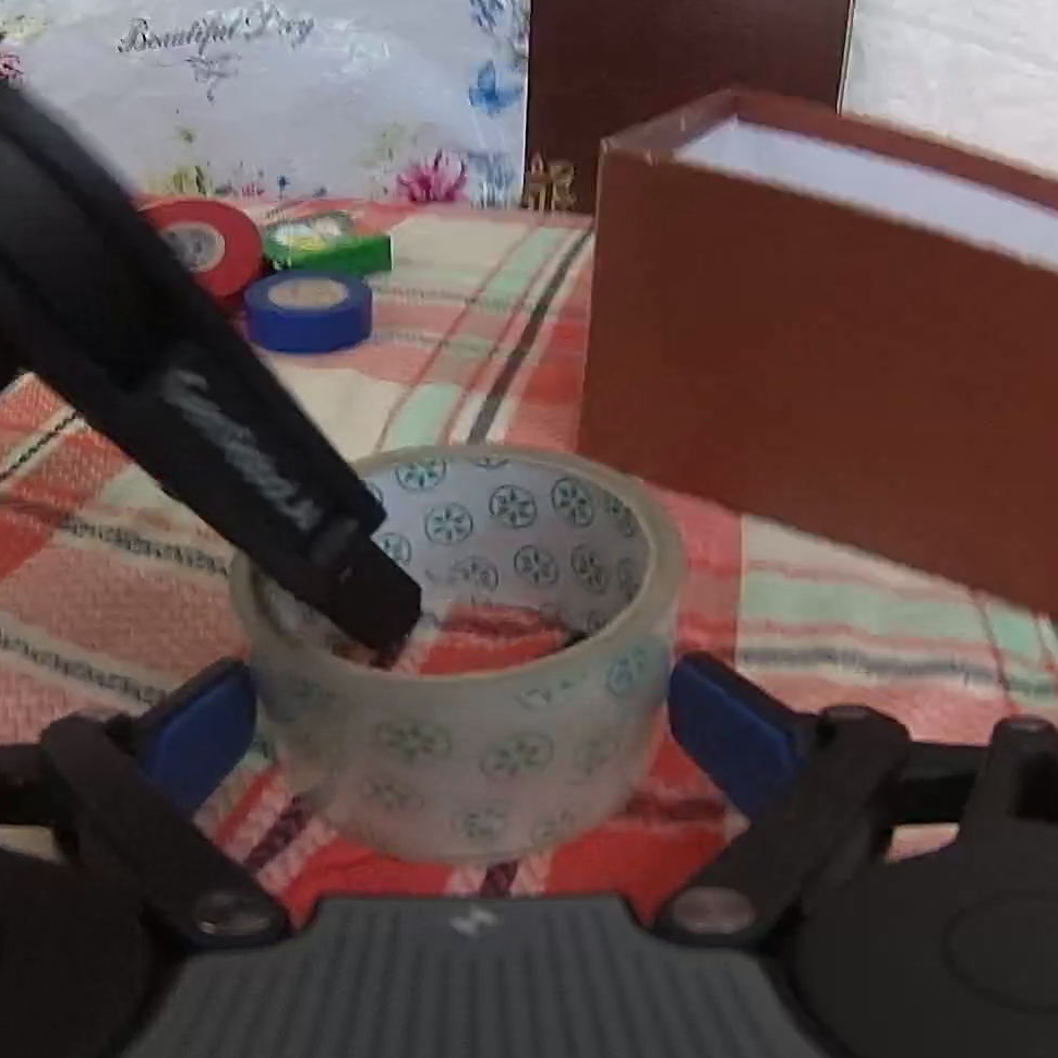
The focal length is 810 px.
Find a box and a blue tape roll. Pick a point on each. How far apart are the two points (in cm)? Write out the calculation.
Box: pixel (921, 352), depth ≈ 18.3 cm
Blue tape roll: pixel (297, 312), depth ≈ 31.8 cm
Offset in the image plane ≈ 18.9 cm
Depth offset = 31.8 − 18.3 = 13.5 cm
Distance = √(offset in the image plane² + depth offset²) = √(18.9² + 13.5²) = 23.2 cm
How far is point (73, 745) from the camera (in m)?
0.079
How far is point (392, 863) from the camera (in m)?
0.130
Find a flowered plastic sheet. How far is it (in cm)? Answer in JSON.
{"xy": [278, 37], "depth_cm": 49.5}
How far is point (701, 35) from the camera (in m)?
0.437
